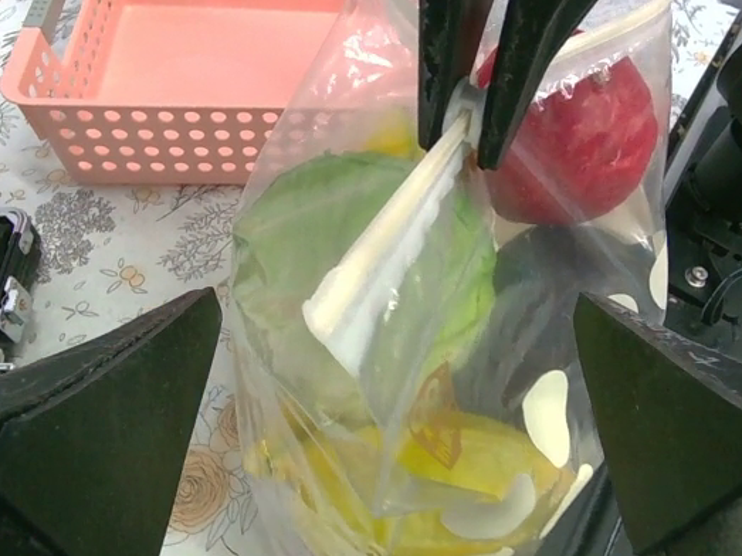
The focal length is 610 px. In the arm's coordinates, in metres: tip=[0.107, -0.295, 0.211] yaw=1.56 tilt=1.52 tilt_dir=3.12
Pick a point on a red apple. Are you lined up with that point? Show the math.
Red apple: pixel (588, 145)
Where the gripper would land if lowered straight down: (394, 307)
Error right in the image ≈ 0.055 m
Error up in the image ≈ 0.053 m
Image right, in the arm's axes = (cos(yaw), sin(yaw)) = (cos(1.56), sin(1.56)) = (0.011, 1.000)
Image up, in the arm's axes = (-sin(yaw), cos(yaw)) = (-1.000, 0.011)
Move = error right × image right + error up × image up = 0.055 × (0.011, 1.000) + 0.053 × (-1.000, 0.011) = (-0.052, 0.056) m
New position = tip + move = (0.107, -0.295) + (-0.052, 0.056) = (0.055, -0.239) m
Distance to move = √((-0.052)² + 0.056²) = 0.076 m
Lined up (within 0.02 m)? 0.076 ≥ 0.02, so no
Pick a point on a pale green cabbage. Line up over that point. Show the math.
Pale green cabbage: pixel (309, 210)
Where the gripper would land if lowered straight down: (394, 307)
Error right in the image ≈ -0.024 m
Error up in the image ≈ 0.044 m
Image right, in the arm's axes = (cos(yaw), sin(yaw)) = (cos(1.56), sin(1.56)) = (0.011, 1.000)
Image up, in the arm's axes = (-sin(yaw), cos(yaw)) = (-1.000, 0.011)
Move = error right × image right + error up × image up = -0.024 × (0.011, 1.000) + 0.044 × (-1.000, 0.011) = (-0.044, -0.024) m
New position = tip + move = (0.107, -0.295) + (-0.044, -0.024) = (0.063, -0.319) m
Distance to move = √((-0.044)² + (-0.024)²) = 0.050 m
Lined up before the move (within 0.02 m)? 0.050 ≥ 0.02, so no
